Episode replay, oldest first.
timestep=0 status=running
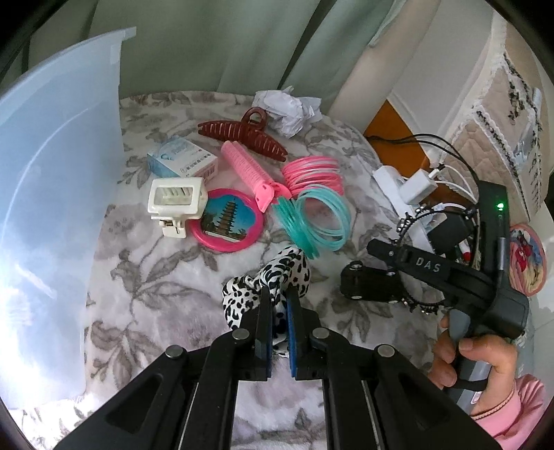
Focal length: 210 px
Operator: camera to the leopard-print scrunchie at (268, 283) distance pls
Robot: 0.120 m, roughly.
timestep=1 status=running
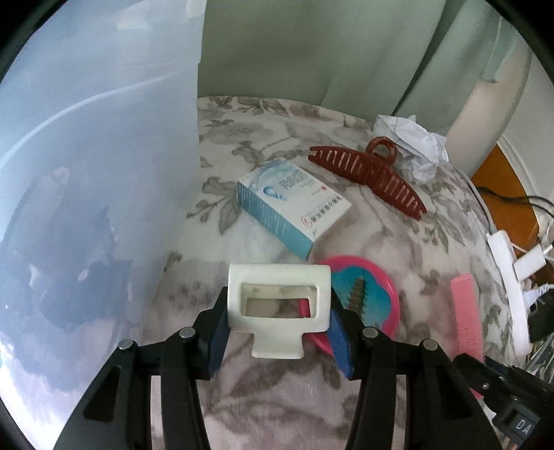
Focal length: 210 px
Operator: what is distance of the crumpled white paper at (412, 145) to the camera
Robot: Around 0.169 m.
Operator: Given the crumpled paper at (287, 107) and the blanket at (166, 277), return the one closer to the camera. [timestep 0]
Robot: The nearer one is the blanket.
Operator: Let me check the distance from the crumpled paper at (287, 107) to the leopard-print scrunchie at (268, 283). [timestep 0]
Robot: approx 0.240 m
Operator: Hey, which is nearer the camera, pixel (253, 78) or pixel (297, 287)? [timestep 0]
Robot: Pixel (297, 287) is closer to the camera.
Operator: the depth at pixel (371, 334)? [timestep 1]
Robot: Pixel (371, 334) sits about 0.074 m away.
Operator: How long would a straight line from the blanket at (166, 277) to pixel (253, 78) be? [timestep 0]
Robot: approx 0.346 m
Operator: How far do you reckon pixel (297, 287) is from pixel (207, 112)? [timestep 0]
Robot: ~0.313 m
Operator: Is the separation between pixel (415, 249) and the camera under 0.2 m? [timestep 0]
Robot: Yes
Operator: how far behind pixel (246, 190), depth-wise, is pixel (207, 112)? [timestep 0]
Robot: About 0.067 m.
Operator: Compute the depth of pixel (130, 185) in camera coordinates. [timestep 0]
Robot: About 0.189 m from the camera.
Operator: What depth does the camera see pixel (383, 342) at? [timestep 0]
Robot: Approximately 0.179 m.
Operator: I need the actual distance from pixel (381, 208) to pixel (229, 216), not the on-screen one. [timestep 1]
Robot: ~0.137 m
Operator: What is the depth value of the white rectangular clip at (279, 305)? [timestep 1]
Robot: It's about 0.125 m away.
